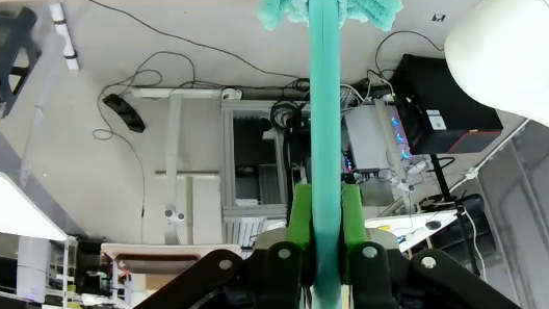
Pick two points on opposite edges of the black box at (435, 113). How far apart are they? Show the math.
True size ≈ 62.6 cm
Edge pixels: (394, 72), (474, 152)
Size in the image = √((474 − 394)² + (152 − 72)²) = 113 px
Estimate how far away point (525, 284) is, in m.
2.83
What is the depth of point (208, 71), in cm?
186.6
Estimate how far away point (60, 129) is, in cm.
206.3
